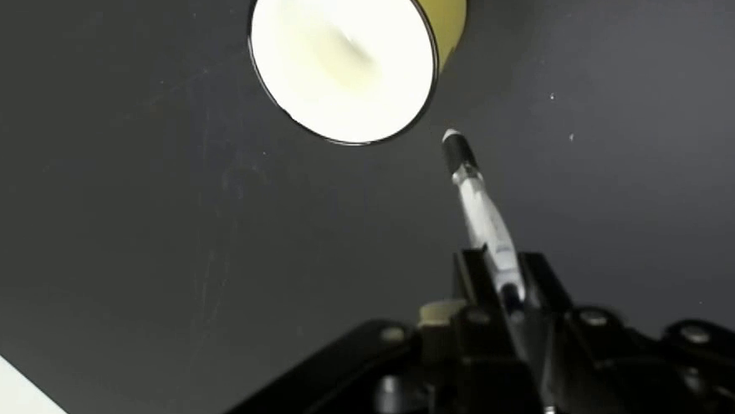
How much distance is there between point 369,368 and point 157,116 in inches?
16.21

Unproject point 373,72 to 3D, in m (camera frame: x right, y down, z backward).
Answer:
(0.003, -0.064, -0.294)

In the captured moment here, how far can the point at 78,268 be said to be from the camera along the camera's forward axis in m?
0.640

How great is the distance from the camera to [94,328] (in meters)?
0.699

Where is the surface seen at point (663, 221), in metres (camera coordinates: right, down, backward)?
(0.185, 0.009, -0.377)

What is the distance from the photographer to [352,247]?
0.484 m

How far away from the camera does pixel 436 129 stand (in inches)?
15.59

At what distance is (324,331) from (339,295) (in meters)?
0.054

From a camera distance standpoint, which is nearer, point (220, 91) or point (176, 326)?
point (220, 91)

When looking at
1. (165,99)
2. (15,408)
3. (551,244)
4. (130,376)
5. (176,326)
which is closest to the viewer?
(551,244)

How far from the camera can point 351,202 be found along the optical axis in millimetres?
458

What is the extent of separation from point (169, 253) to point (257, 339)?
12.0cm

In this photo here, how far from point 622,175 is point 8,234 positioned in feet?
1.952

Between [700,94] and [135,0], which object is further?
[135,0]

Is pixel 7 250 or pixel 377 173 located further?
pixel 7 250

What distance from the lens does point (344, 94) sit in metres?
0.300

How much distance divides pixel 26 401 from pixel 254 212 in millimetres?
1203

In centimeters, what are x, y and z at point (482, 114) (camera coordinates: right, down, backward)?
(7.1, -5.7, -37.8)

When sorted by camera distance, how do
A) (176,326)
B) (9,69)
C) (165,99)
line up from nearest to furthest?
(165,99) → (9,69) → (176,326)

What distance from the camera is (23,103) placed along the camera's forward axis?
0.520m

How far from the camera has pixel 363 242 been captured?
47.7cm

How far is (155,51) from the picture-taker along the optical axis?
17.31 inches
